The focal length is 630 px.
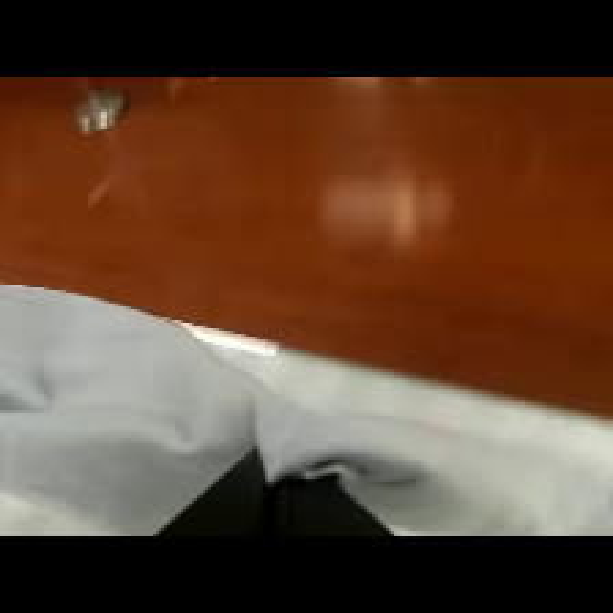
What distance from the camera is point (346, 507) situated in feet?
0.476
